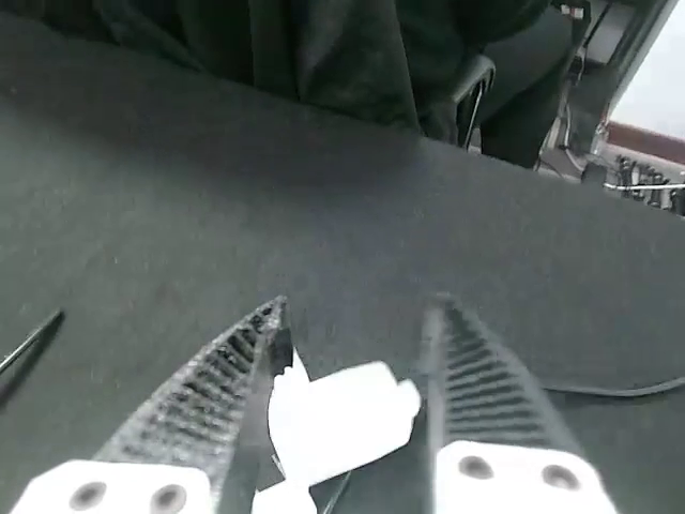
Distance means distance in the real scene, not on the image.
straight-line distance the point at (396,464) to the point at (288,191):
0.157 m.
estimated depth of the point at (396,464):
0.188 m.
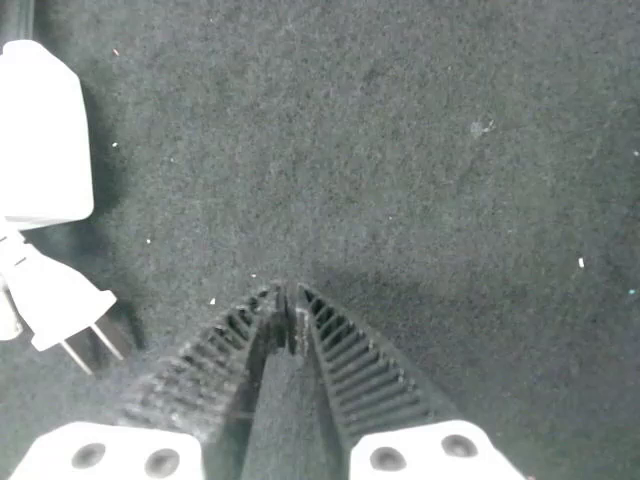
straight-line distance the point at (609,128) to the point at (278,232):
0.100 m.
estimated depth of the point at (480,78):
0.135 m.
